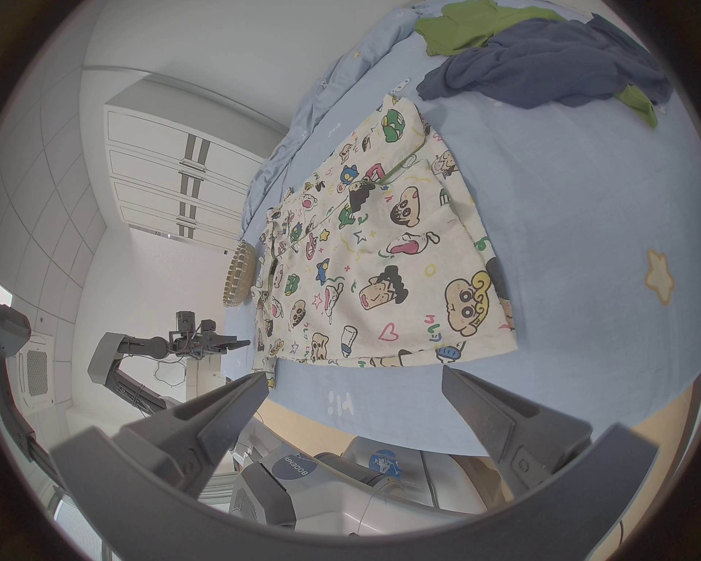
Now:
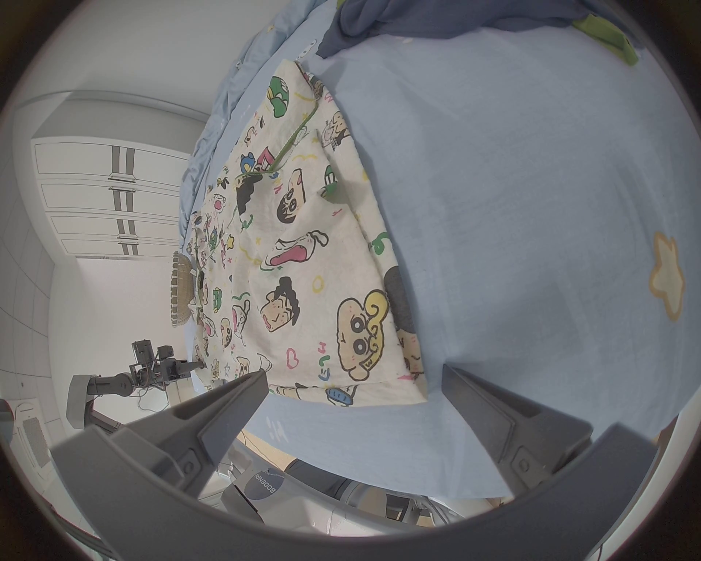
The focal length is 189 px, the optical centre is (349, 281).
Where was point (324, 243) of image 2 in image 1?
[436, 242]
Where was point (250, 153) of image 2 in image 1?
[354, 166]
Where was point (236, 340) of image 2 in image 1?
[318, 318]
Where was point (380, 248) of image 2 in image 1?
[483, 247]
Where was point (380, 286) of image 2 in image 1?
[484, 269]
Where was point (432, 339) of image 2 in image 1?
[515, 306]
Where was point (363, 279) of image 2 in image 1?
[470, 265]
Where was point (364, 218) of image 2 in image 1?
[470, 228]
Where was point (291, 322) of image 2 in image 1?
[394, 301]
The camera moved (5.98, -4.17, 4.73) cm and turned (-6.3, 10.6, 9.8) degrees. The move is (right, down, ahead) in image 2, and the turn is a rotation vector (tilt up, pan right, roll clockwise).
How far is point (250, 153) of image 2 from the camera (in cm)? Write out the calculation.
In image 1: (354, 166)
Lens distortion: too large to triangulate
Estimated depth ≈ 21.5 cm
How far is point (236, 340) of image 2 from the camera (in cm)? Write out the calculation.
In image 1: (318, 318)
Lens distortion: too large to triangulate
Estimated depth ≈ 24.2 cm
